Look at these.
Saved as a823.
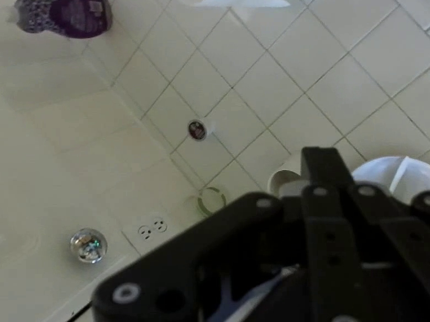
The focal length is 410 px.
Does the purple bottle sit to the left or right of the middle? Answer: left
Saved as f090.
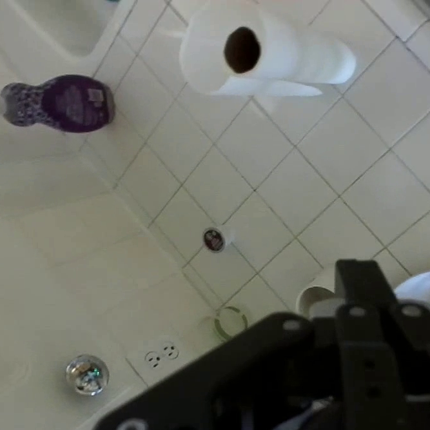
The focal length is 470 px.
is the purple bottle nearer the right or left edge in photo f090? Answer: left
